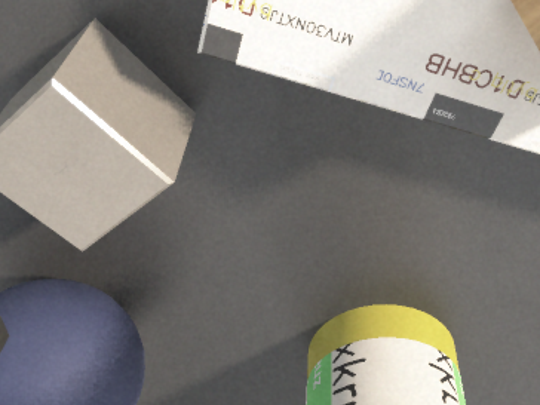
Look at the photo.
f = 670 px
Is the block located at <86, 138> more than 10cm from where the picture was taken? Reply YES or NO. YES
Is the ball located at <57, 374> located more distant from the camera compared to the box located at <435, 14>? Reply YES or NO. YES
Determine the distance from the block located at <86, 138> to the ball located at <57, 374>. No need to be exact. 7cm
what depth is the spot at pixel <330, 199> at
No need to be exact. 20cm
Could you estimate how far the spot at pixel <426, 8> is from the camera? No need to be exact. 13cm
Distance of the spot at pixel <377, 199> from the lens? No need to be exact. 20cm
Which is farther out, the spot at pixel <333, 236> or the spot at pixel <46, 18>? The spot at pixel <333, 236>
please estimate depth for the spot at pixel <15, 212>
No need to be exact. 21cm
